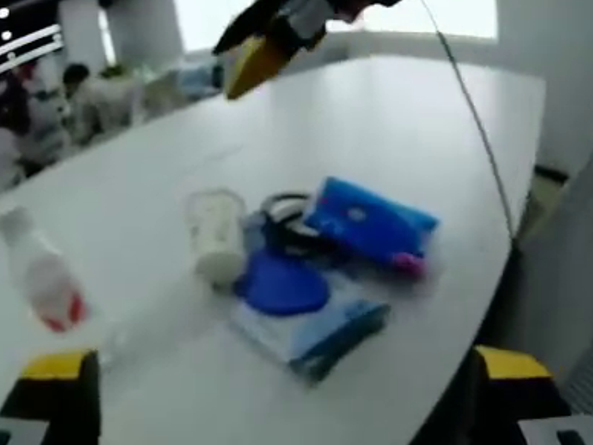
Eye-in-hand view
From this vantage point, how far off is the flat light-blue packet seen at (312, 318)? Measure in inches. 11.5 inches or so.
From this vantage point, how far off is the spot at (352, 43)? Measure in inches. 100.0 inches or so.
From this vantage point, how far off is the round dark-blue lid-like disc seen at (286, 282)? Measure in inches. 12.9 inches or so.
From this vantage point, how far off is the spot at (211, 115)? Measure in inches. 39.5 inches or so.
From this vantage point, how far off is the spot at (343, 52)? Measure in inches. 104.2 inches or so.
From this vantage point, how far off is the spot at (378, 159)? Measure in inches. 22.9 inches or so.
